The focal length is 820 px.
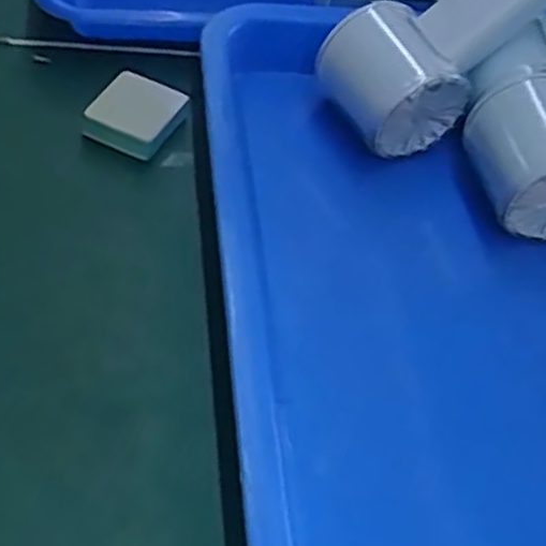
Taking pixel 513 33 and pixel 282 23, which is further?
pixel 282 23

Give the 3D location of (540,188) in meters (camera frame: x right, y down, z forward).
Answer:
(0.117, -0.037, 0.363)

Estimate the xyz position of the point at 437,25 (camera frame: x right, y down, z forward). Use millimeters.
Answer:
(79, -119, 388)

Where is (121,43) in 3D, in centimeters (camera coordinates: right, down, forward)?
(-8.2, -12.4, 43.1)

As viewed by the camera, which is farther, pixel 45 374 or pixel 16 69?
pixel 16 69

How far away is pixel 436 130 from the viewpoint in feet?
1.33

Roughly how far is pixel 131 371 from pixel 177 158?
0.387ft

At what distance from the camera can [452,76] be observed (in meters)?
0.38

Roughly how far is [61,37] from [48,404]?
215 millimetres

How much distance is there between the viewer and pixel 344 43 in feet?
1.32

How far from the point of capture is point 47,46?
426 mm

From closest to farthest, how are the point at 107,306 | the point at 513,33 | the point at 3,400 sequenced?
the point at 3,400
the point at 107,306
the point at 513,33

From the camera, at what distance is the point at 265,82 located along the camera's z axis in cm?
43.4

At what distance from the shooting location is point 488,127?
39.4 centimetres

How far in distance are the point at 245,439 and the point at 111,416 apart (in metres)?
0.06

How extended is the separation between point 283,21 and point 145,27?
0.07 metres

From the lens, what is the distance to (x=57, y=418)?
30.7 cm

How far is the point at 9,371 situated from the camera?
314 mm

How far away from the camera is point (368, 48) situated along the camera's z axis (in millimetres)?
393

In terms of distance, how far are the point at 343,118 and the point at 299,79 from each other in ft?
0.11

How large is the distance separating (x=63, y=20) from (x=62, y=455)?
9.15 inches

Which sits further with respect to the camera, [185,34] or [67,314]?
[185,34]

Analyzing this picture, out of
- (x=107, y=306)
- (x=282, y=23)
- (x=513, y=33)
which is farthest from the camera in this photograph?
(x=282, y=23)
